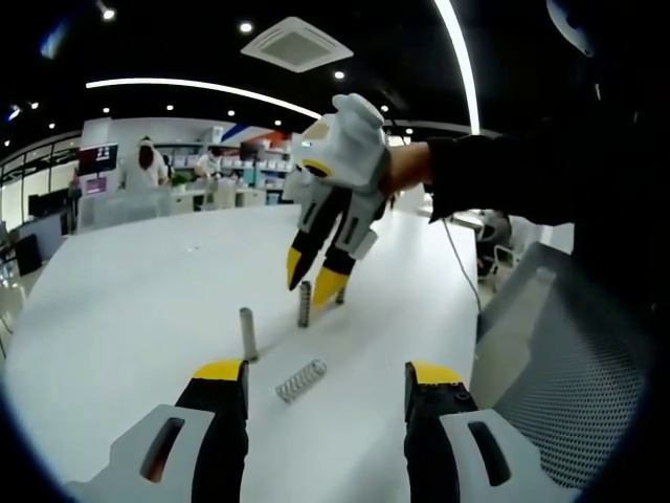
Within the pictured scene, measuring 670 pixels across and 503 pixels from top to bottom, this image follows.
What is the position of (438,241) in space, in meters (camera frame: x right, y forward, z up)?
(0.449, 0.877, 0.076)

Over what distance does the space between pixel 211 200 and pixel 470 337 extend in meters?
3.070

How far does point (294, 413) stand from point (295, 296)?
0.201 m

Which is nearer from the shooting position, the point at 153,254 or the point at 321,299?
the point at 321,299

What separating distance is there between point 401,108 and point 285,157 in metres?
2.953

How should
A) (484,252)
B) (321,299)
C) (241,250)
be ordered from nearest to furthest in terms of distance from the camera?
(321,299)
(241,250)
(484,252)

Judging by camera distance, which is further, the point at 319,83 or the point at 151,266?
the point at 319,83

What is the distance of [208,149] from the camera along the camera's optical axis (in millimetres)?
3586

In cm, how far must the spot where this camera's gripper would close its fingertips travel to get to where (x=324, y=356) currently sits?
11.0

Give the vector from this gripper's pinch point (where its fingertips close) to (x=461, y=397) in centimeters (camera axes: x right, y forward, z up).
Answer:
(5.1, -4.5, -0.1)

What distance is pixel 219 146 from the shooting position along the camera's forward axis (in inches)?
142.97

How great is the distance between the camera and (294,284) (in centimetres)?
24.7

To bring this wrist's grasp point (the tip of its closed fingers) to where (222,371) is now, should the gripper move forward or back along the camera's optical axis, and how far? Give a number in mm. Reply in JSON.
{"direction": "back", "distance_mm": 30}

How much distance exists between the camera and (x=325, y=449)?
116 mm

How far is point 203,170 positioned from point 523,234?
5584mm

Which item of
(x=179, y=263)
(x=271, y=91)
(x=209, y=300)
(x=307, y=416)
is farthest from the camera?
(x=271, y=91)

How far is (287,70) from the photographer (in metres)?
2.651

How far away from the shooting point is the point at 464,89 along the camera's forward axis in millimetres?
2287

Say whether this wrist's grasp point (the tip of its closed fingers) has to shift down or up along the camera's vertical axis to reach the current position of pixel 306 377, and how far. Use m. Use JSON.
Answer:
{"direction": "down", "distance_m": 0.050}

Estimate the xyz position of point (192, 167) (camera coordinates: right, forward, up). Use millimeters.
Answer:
(-2711, 3348, 1764)

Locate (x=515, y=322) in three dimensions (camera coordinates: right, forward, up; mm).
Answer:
(255, 224, -88)

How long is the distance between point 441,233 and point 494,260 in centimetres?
249.6

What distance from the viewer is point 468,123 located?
3200 mm

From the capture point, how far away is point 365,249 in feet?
0.687

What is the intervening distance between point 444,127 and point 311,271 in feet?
15.968

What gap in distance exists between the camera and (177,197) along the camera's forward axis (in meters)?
2.275

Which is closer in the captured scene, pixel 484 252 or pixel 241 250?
pixel 241 250
